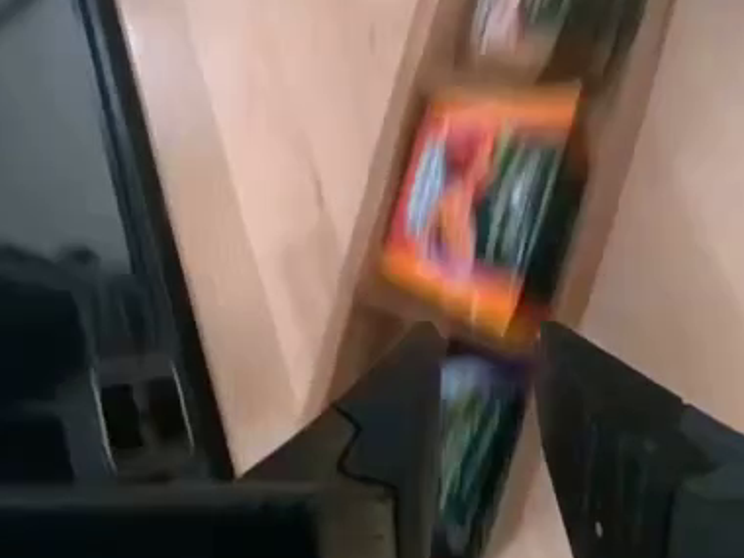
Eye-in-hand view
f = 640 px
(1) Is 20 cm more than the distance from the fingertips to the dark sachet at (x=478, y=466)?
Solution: yes
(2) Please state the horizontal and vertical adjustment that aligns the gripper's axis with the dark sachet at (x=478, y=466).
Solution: right: 0.4 cm, then down: 7.1 cm
